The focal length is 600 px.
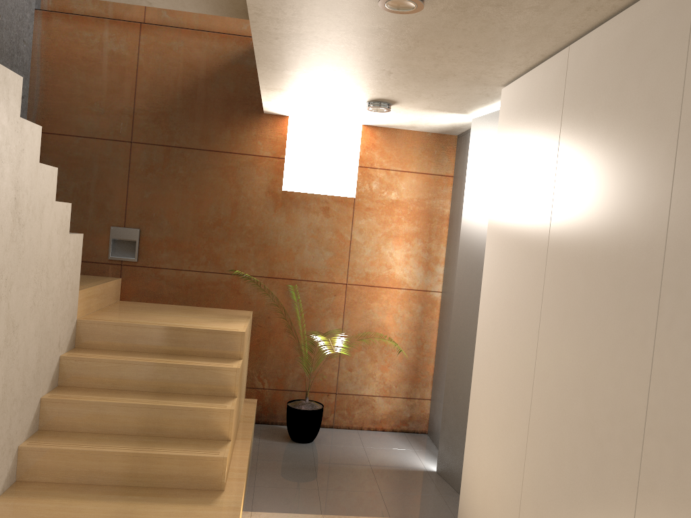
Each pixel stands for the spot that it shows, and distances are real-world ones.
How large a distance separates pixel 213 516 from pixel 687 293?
2287mm

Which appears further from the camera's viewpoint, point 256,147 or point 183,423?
point 256,147

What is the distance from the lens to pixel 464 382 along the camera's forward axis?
156 inches

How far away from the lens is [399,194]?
4.95 metres

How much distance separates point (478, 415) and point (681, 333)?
1712 mm

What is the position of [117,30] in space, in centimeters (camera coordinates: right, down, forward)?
(-177, -178, 466)

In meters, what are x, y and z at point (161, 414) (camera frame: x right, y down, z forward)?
(-1.03, 0.87, 3.35)

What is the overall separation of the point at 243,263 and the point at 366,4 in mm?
2834

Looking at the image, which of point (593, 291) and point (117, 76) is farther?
point (117, 76)

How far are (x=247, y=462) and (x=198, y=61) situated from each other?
307 cm

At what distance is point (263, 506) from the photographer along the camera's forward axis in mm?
3478

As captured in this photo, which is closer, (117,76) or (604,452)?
(604,452)

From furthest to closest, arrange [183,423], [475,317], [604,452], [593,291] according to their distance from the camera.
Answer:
[475,317], [183,423], [593,291], [604,452]

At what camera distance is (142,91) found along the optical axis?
15.4ft

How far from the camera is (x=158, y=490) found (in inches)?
122

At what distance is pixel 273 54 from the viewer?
3176mm

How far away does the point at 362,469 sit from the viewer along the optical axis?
416 cm

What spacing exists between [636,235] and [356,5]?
4.51 ft

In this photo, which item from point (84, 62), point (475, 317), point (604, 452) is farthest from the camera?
point (84, 62)

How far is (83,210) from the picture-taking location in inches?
185

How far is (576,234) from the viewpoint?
2361mm

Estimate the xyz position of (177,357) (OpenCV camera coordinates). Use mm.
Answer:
(-1058, 619, 3775)

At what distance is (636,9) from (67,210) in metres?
2.99
